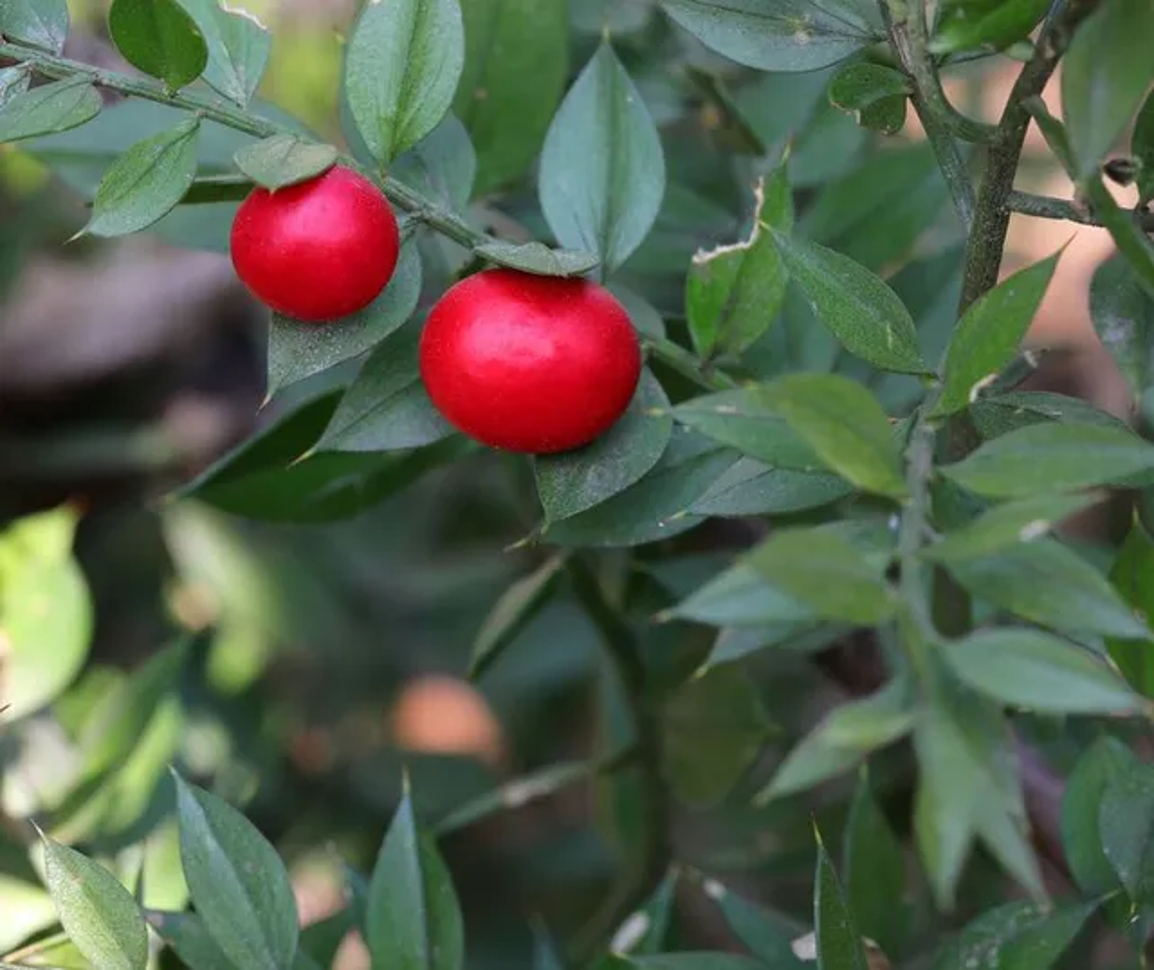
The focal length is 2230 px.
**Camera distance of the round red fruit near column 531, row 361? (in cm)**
12.7 cm.

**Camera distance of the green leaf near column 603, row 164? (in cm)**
14.3 cm.

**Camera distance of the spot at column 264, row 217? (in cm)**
12.6 cm.

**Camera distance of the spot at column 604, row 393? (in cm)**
12.9 cm.

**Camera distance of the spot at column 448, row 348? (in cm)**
12.7 cm.

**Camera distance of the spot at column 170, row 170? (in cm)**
12.7 cm.

